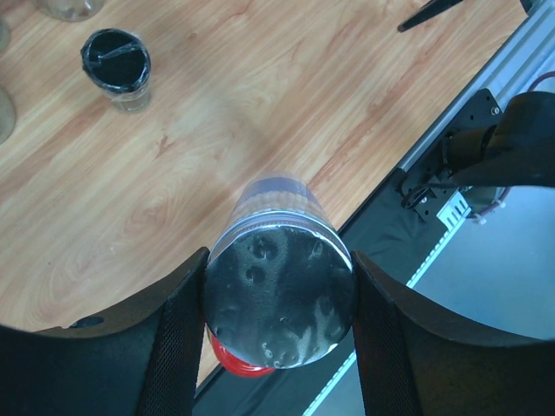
Operator: What's nearer the camera in this picture, the spot at (x=266, y=240) or the spot at (x=365, y=191)?
Robot: The spot at (x=266, y=240).
Operator: i need the depth for the spot at (x=477, y=201)
Robot: 479 millimeters.
Operator: How far do you reckon the spot at (x=310, y=297) is from the spot at (x=365, y=191)?
Robot: 319 millimeters.
Operator: what is distance of the spot at (x=108, y=13) to the camera
Robot: 310 millimeters.
Operator: I want to know how far the spot at (x=310, y=297) is from the camera.
Robot: 118 millimeters.
